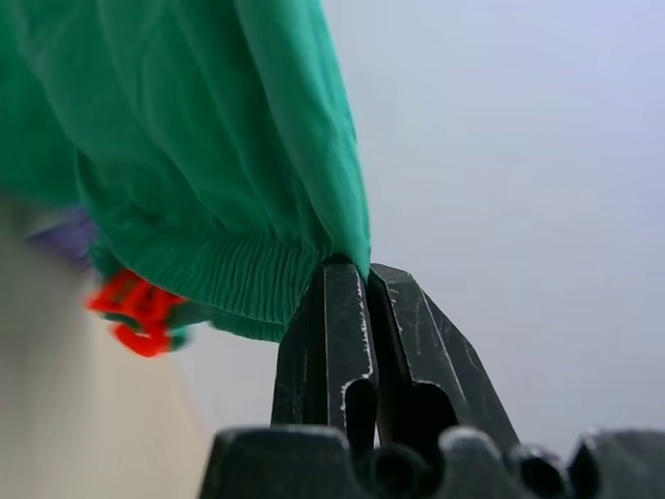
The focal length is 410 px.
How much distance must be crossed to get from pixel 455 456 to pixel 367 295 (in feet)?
0.107

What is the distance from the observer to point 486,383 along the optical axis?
61 mm

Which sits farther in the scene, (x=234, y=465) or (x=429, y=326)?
(x=429, y=326)

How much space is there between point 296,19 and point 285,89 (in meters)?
0.012

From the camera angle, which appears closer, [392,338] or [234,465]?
[234,465]

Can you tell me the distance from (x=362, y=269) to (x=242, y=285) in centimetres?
4.9

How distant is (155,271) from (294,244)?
6.1cm

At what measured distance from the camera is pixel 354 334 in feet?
0.208

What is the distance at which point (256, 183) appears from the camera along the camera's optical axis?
10.8 centimetres

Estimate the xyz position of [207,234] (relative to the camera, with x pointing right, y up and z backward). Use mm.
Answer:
(-40, 5, -135)

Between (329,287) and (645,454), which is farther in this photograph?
(329,287)

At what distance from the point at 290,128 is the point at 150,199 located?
94 mm

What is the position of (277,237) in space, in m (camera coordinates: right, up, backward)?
(-0.014, 0.003, -0.115)

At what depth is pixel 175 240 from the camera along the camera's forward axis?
0.469 ft

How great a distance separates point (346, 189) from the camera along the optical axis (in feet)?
0.268

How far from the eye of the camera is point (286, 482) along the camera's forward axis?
0.150 feet

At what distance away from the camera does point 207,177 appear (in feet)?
0.399

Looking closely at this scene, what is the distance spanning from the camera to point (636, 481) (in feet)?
0.153

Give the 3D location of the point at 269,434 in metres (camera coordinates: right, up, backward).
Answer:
(-0.007, -0.022, -0.050)

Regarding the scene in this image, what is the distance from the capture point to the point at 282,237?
11.4 cm
